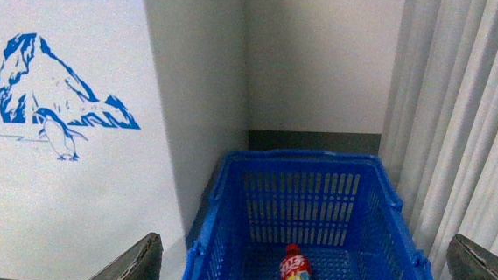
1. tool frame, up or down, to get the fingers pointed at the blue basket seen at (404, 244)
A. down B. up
A.
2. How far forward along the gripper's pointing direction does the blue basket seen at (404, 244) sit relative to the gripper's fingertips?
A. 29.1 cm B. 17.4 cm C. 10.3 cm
A.
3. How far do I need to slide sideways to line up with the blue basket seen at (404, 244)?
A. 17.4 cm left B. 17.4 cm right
B.
